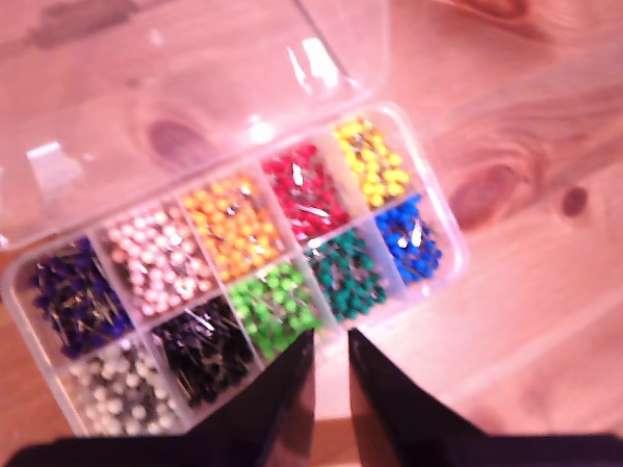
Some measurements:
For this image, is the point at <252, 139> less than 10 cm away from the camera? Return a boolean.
false
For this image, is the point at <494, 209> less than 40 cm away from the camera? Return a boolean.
true
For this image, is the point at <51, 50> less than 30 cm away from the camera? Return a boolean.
true
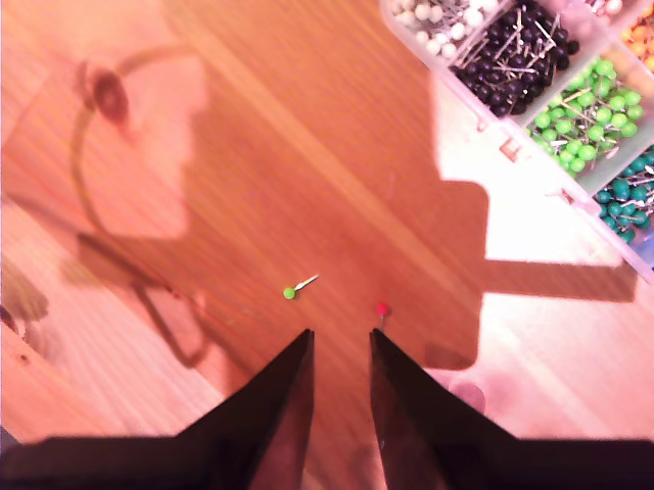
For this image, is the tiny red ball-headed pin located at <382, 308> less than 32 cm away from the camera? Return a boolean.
true
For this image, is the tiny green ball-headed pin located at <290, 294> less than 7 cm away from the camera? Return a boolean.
false
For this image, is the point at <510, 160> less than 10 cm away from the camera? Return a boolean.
false
